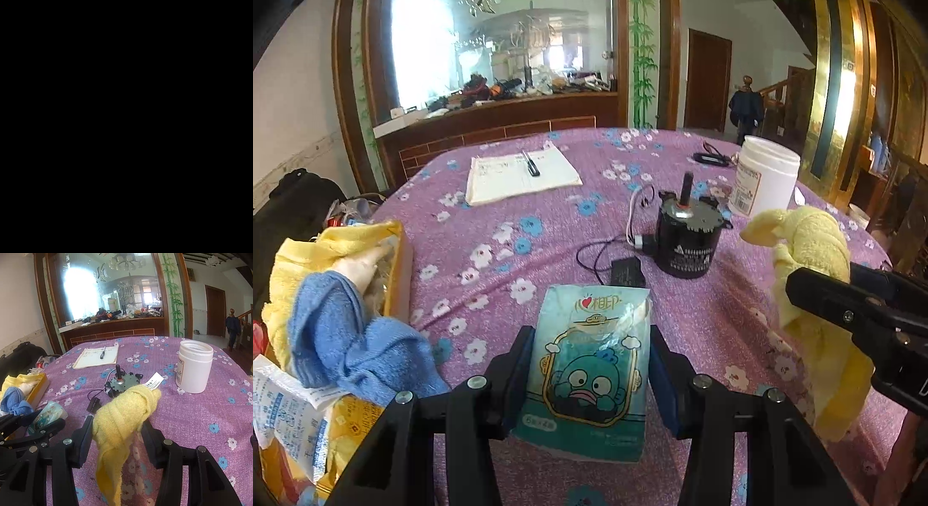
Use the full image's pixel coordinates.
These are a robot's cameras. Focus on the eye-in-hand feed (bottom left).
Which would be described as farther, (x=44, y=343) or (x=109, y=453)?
(x=44, y=343)

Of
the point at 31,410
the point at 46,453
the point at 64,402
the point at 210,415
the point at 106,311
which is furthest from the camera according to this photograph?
the point at 106,311

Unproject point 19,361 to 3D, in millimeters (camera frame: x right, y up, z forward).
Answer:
(-1186, 232, 930)

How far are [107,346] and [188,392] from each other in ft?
1.449

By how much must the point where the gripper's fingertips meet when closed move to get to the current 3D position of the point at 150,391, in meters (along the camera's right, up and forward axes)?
(0.034, 0.033, -0.008)

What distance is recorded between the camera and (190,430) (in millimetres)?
180

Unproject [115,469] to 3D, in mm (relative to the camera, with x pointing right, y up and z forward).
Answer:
(-8, -79, 83)

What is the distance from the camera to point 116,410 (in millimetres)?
103

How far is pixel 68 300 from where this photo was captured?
4.081ft

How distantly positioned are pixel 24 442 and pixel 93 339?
4.266 ft

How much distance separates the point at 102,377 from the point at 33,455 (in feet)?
0.977

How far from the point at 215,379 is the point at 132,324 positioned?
38.71 inches

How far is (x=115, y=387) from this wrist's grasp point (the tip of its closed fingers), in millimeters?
99

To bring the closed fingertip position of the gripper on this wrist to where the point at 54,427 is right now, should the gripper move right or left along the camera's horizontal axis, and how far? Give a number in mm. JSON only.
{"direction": "left", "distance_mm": 90}

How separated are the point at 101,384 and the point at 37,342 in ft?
5.640

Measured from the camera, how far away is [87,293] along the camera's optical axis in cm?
113.7

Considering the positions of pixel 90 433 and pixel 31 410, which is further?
pixel 31 410

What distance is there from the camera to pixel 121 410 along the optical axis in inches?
4.07

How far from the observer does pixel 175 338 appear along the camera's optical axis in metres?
0.568

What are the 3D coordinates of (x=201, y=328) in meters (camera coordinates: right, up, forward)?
(2.907, 1.998, 3.601)

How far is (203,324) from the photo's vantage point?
3490 millimetres

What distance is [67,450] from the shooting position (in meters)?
0.061

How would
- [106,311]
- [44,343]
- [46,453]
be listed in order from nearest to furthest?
1. [46,453]
2. [106,311]
3. [44,343]

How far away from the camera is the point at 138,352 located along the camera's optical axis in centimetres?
49.0

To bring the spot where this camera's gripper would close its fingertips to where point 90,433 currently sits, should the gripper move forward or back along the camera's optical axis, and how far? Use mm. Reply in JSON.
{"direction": "back", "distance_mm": 33}

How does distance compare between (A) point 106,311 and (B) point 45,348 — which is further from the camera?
(B) point 45,348

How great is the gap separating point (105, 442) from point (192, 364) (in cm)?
22.3
